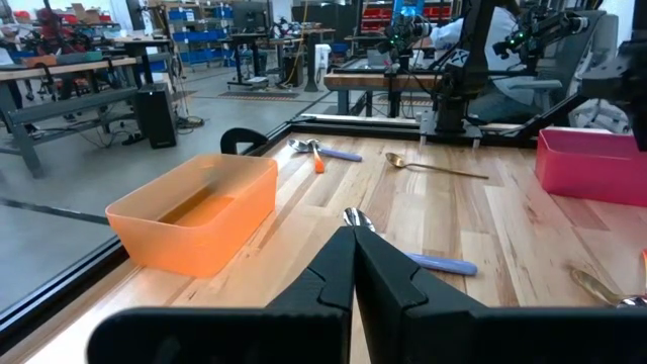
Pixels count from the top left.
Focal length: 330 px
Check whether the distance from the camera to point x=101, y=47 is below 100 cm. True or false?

false

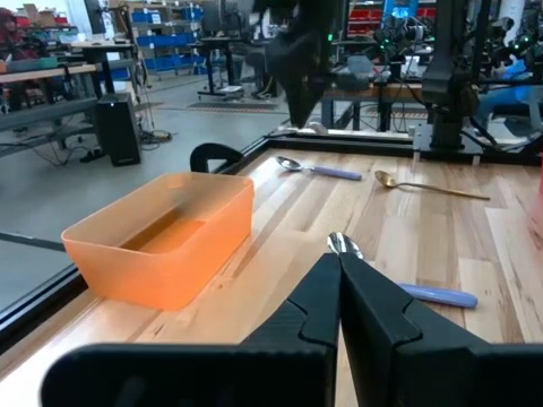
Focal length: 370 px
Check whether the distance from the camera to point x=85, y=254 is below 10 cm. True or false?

false

